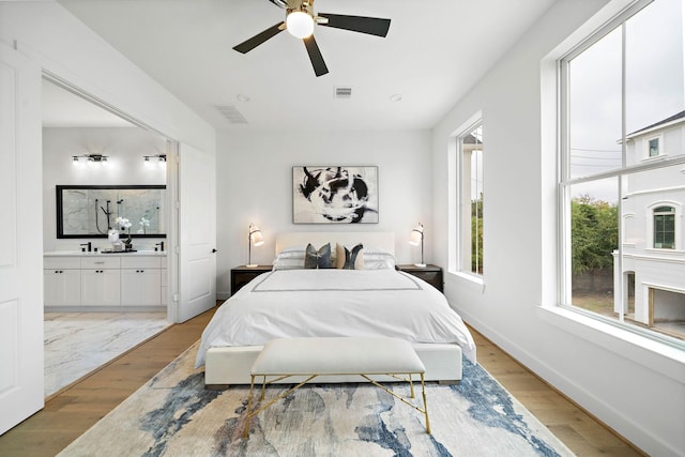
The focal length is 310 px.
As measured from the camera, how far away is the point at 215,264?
15.3 feet

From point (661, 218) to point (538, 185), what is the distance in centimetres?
83

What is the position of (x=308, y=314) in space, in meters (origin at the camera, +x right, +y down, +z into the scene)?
(-0.24, 0.62, 2.26)

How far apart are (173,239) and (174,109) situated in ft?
5.03

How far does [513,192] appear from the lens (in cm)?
273

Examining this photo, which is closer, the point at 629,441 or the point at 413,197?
the point at 629,441

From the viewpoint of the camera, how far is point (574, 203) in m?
2.26

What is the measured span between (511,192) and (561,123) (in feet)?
2.11

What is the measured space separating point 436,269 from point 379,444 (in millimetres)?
2991

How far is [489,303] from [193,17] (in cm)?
356

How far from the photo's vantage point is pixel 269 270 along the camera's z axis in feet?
14.4

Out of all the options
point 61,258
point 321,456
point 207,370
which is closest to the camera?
point 321,456

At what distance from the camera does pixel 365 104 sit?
386 cm

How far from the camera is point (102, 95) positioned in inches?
101

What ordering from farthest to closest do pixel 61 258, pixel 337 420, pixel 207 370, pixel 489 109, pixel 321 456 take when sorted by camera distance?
pixel 61 258 > pixel 489 109 > pixel 207 370 > pixel 337 420 > pixel 321 456

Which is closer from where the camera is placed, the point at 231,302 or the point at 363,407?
the point at 363,407

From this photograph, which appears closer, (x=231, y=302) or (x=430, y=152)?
(x=231, y=302)

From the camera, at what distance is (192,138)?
4.14 m

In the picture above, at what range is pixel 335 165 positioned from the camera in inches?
191

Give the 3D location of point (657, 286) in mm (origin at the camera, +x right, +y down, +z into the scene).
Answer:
(1663, 305, 1653)

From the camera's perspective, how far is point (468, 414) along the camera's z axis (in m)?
1.89

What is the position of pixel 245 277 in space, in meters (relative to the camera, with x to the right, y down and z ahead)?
(-1.34, 0.68, 4.33)

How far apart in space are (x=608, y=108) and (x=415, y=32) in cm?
143
